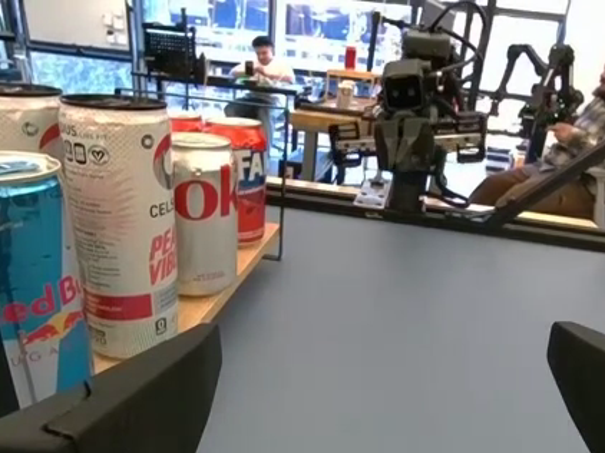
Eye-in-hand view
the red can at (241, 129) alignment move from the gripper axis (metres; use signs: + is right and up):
(-0.107, 0.025)
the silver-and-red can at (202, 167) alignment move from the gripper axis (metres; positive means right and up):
(-0.111, 0.008)
